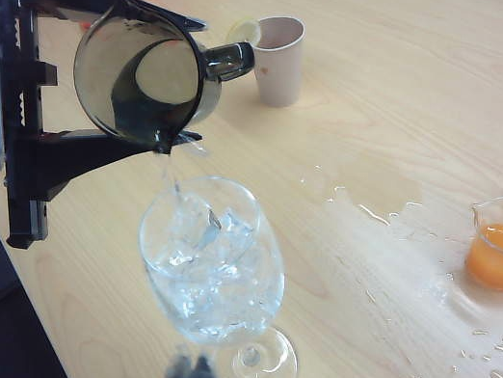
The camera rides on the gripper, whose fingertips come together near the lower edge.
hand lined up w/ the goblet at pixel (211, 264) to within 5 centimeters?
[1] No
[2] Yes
1
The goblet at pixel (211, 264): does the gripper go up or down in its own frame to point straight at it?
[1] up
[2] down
2
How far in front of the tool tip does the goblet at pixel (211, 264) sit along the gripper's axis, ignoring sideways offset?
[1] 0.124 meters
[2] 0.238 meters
1
